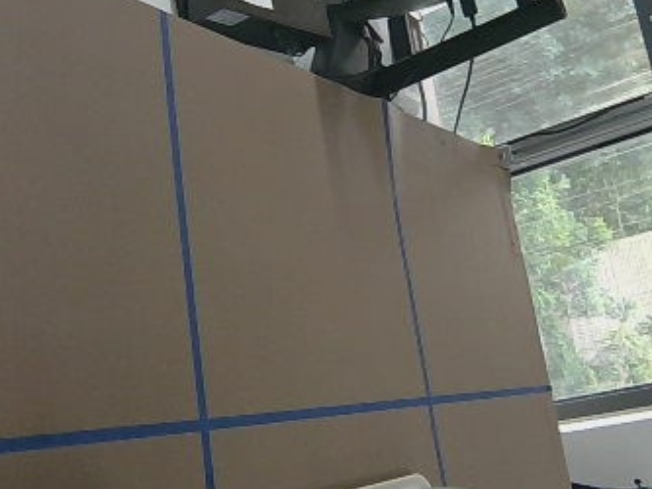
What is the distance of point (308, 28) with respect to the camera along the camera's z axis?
1.17m

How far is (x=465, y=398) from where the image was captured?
3.904ft

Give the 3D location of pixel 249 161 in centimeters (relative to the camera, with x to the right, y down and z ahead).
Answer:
(-7.8, -8.6, 93.8)

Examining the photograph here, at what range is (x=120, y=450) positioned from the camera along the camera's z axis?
2.332ft

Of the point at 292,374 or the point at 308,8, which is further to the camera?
the point at 308,8

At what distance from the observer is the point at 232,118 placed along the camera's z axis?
93.1cm

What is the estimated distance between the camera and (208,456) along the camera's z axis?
78.7 centimetres

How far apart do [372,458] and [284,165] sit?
0.33 metres

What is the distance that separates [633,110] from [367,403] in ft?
2.34

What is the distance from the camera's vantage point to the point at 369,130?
116.2 centimetres

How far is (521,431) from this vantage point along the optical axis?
4.273ft

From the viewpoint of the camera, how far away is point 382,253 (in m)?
1.11

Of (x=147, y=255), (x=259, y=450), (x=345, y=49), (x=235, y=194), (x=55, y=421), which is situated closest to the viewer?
(x=55, y=421)

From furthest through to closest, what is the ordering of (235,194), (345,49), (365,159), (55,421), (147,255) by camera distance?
(345,49) > (365,159) > (235,194) > (147,255) > (55,421)

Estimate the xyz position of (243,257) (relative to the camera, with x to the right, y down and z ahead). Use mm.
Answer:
(-80, 12, 890)

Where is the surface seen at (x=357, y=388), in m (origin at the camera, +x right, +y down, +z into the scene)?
(0.034, 0.156, 0.994)

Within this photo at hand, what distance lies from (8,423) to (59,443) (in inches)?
1.74

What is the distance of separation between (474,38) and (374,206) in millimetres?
306

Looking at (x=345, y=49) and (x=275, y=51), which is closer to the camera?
(x=275, y=51)

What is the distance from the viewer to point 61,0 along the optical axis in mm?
776

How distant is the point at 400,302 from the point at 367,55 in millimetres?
399

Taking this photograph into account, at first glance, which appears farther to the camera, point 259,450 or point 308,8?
point 308,8

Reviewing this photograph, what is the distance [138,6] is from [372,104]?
413 mm
